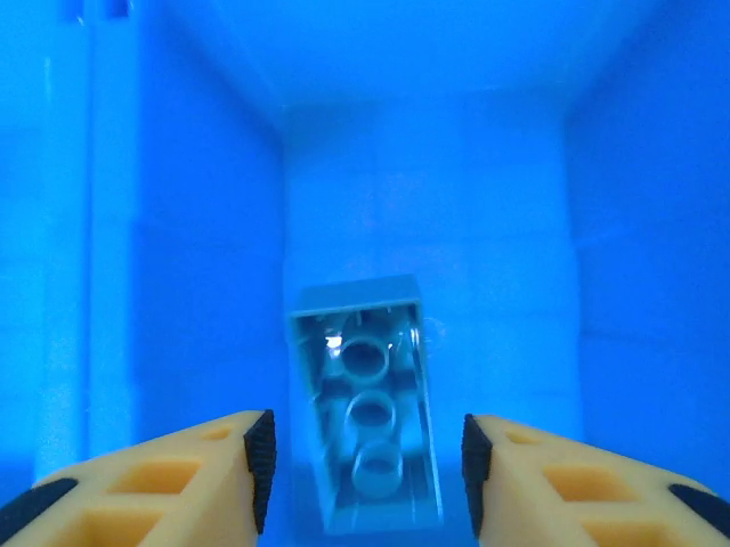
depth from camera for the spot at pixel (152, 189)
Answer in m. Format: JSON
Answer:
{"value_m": 0.105}
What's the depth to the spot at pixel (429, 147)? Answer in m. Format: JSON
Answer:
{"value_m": 0.199}
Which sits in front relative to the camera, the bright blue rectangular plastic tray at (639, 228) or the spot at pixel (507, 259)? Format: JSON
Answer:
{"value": "bright blue rectangular plastic tray at (639, 228)"}
